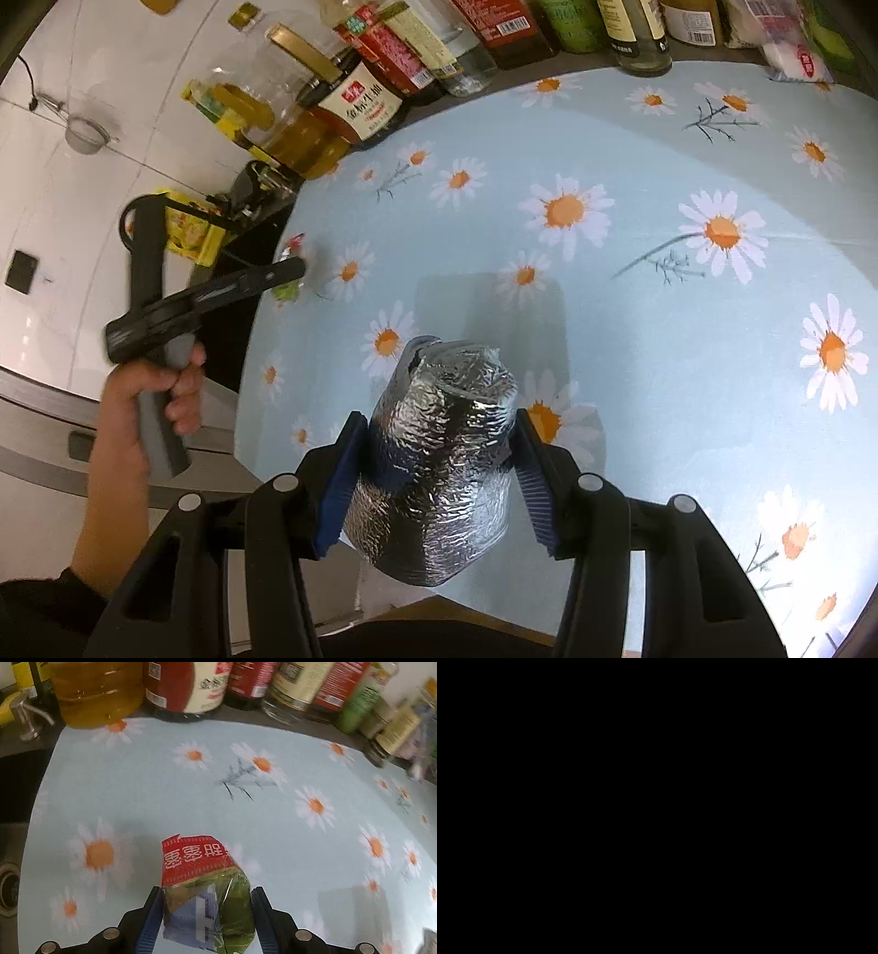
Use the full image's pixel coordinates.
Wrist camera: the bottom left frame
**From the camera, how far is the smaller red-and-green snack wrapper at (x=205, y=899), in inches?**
4.3 in or so.

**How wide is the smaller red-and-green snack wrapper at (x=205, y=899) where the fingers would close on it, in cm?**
4.6 cm

